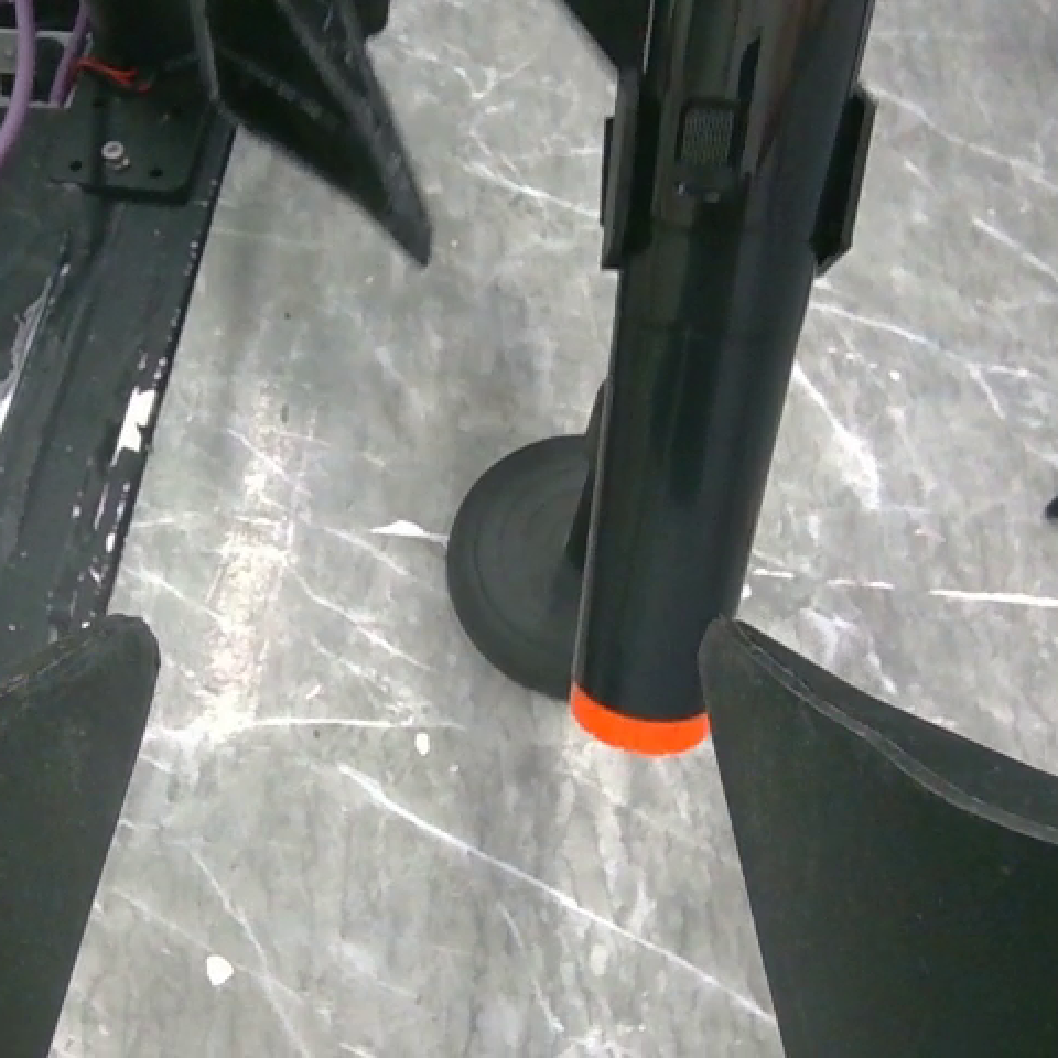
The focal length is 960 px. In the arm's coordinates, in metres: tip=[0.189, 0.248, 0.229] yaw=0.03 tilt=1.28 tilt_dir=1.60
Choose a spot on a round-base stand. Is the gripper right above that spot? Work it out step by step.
Round-base stand: at (512, 578)
Where the gripper would land: (443, 814)
Gap right in the image ≈ 0.027 m
Gap up in the image ≈ 0.089 m
Image right, in the arm's axes = (cos(yaw), sin(yaw)) = (cos(0.03), sin(0.03)) = (1.000, 0.030)
Image up, in the arm's axes = (-sin(yaw), cos(yaw)) = (-0.030, 1.000)
Move = gap right × image right + gap up × image up = 0.027 × (1.000, 0.030) + 0.089 × (-0.030, 1.000) = (0.024, 0.090) m
New position = tip + move = (0.189, 0.248) + (0.024, 0.090) = (0.213, 0.338) m
Distance to move = √(0.024² + 0.090²) = 0.093 m
Lined up (within 0.02 m)? 0.093 ≥ 0.02, so no
